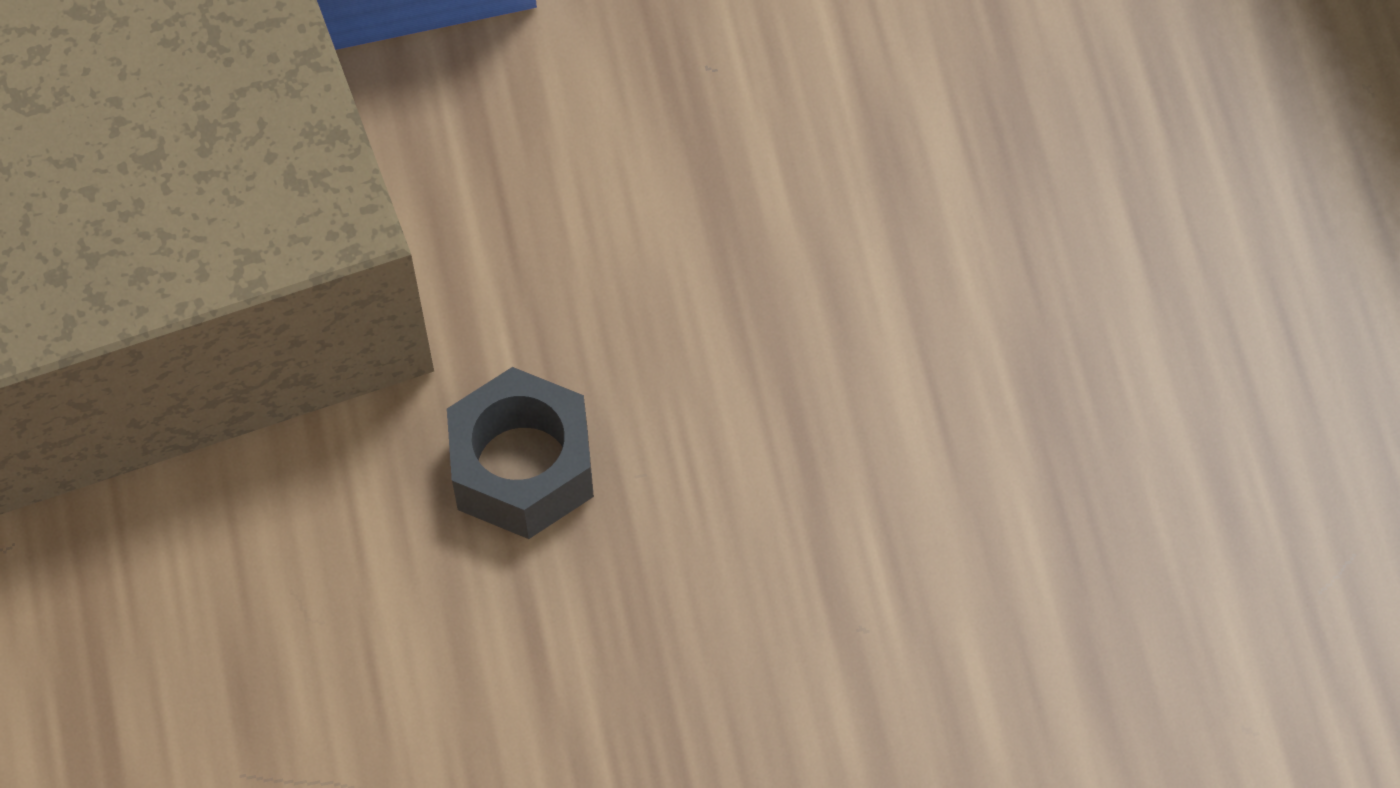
Relative to the camera, the nut at (500,415) sits at a depth of 50 centimeters.
The camera is separated from the spot at pixel (246,547) by 49 centimeters.
The range from the camera to the spot at pixel (251,118) is 48 centimeters.
Measured from the camera, the spot at pixel (1308,130) is 52 centimeters away.
In this image, the depth of the spot at pixel (44,35) is roughly 49 centimeters.
In camera coordinates, the spot at pixel (311,260) has a depth of 47 centimeters.
